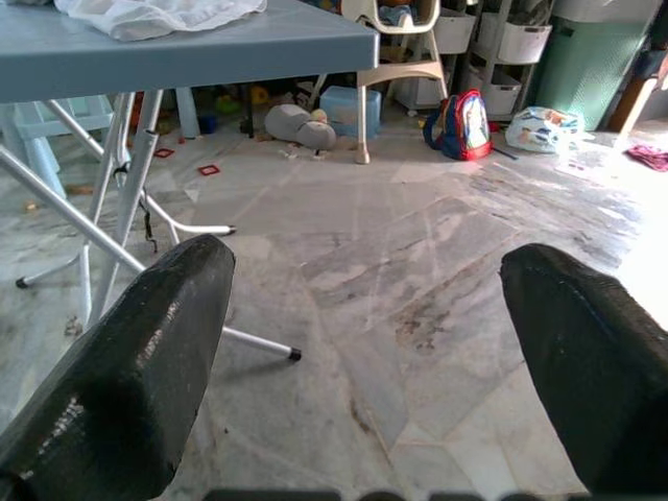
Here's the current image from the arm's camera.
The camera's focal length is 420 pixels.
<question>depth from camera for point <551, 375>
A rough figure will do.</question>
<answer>8 cm</answer>
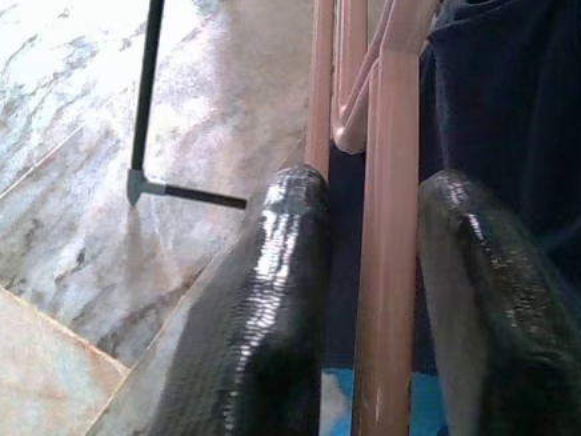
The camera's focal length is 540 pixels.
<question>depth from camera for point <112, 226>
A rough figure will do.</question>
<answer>81 cm</answer>
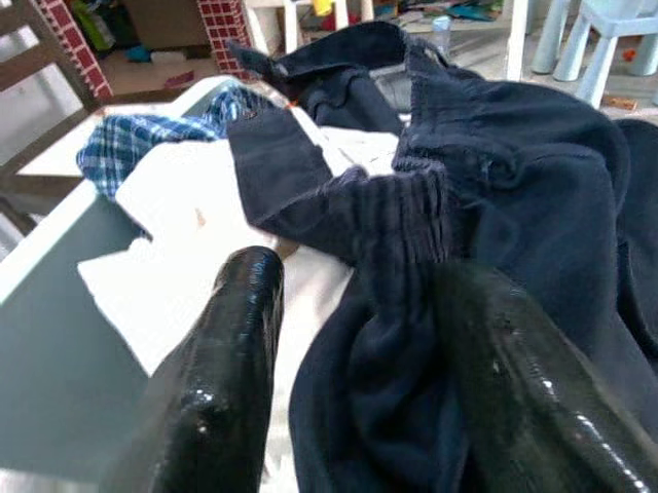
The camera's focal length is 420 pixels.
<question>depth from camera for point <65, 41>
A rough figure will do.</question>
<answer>103 cm</answer>
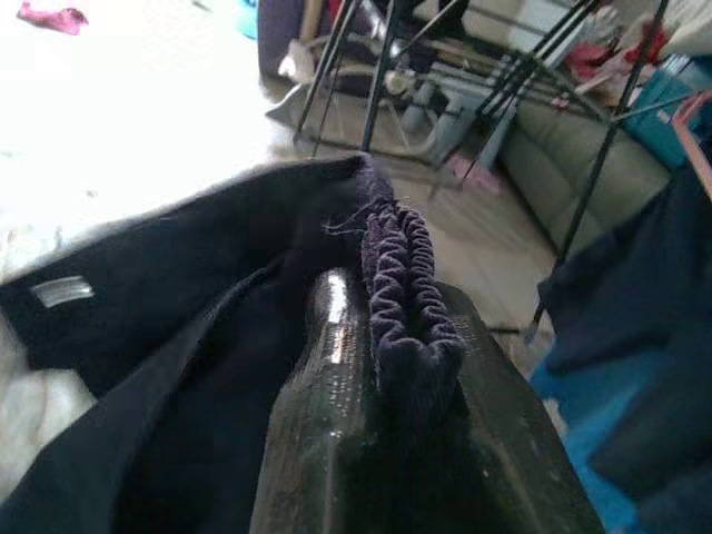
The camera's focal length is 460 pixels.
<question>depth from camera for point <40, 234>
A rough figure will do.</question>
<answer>90 cm</answer>
